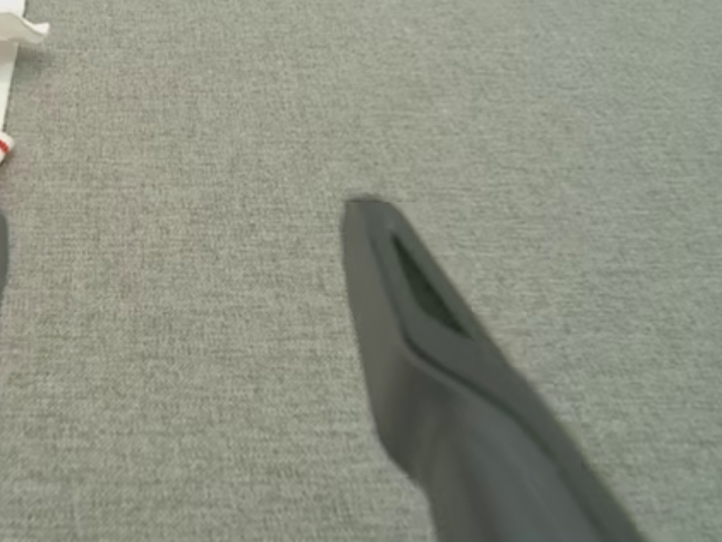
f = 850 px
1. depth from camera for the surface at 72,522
around 16.6 cm
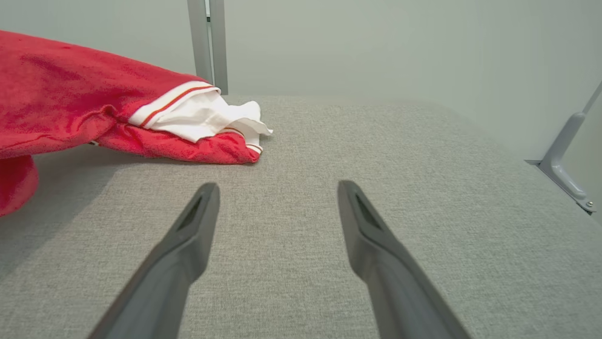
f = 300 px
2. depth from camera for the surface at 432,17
around 69.5 cm
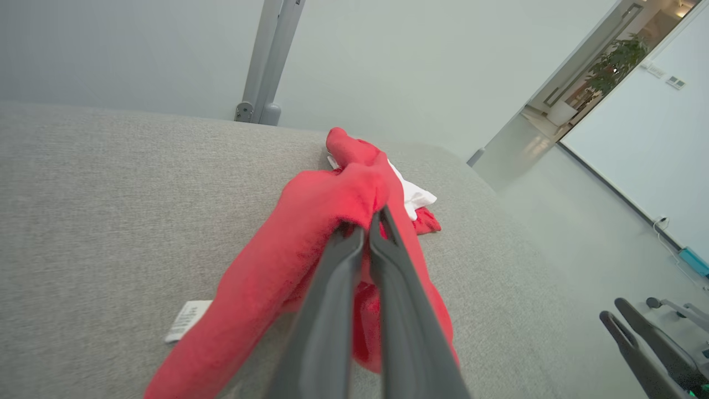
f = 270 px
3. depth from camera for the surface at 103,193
around 20.4 cm
